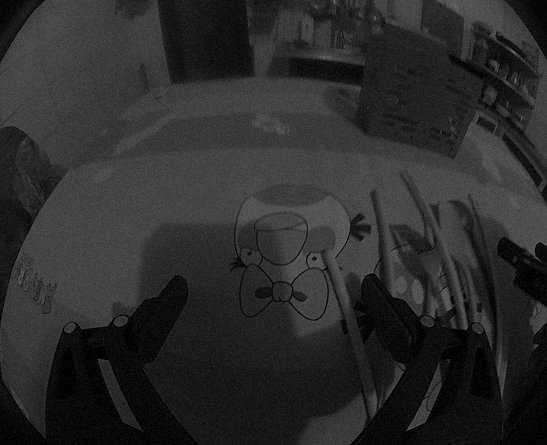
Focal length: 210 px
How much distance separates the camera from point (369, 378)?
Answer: approx. 8 cm
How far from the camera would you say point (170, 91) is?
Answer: approx. 38 cm
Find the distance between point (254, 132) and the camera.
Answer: approx. 23 cm
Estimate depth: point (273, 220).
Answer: approx. 15 cm
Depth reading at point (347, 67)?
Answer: approx. 77 cm
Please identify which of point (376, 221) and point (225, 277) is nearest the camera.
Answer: point (225, 277)
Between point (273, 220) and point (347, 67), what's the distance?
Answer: approx. 100 cm
